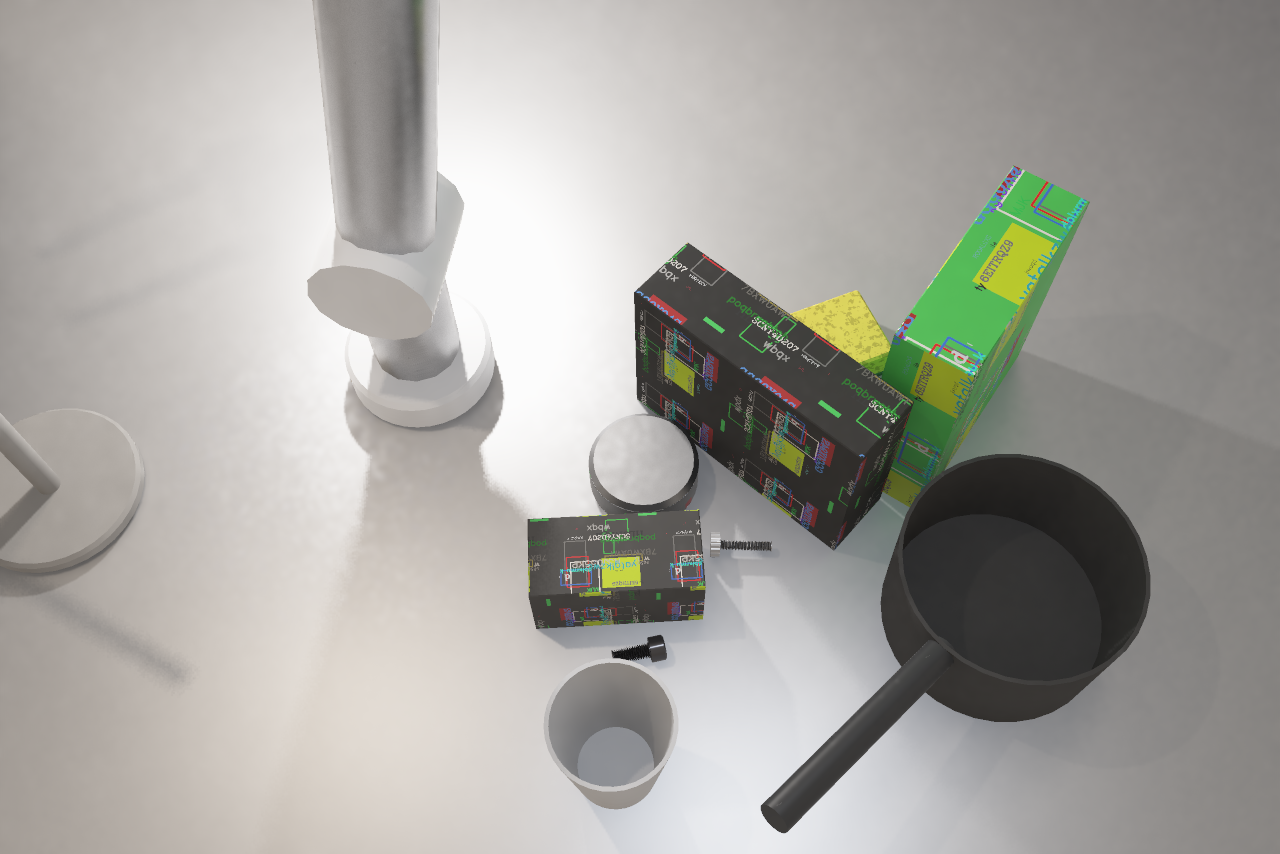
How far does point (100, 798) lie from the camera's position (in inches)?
35.63

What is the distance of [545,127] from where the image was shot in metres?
1.195

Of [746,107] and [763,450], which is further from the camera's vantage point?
[746,107]

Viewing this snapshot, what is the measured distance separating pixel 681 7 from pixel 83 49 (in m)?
0.581

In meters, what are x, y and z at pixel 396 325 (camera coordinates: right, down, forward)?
(-0.174, -0.073, 0.924)

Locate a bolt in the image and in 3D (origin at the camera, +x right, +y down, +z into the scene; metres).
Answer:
(737, 545), at (0.074, 0.090, 0.979)

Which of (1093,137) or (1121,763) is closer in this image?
(1121,763)

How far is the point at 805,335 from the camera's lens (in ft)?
2.951

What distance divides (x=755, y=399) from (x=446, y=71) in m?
0.529

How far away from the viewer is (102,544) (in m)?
0.989

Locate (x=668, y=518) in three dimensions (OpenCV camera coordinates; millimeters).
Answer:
(21, 66, 930)

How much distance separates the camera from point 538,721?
928 millimetres

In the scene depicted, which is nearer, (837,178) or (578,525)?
(578,525)

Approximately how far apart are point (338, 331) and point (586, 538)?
1.038ft

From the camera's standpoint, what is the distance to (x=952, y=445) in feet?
3.145

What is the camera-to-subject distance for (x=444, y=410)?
102.7cm

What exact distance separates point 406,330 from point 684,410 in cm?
22.3

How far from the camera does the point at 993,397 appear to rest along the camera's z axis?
105.2 centimetres
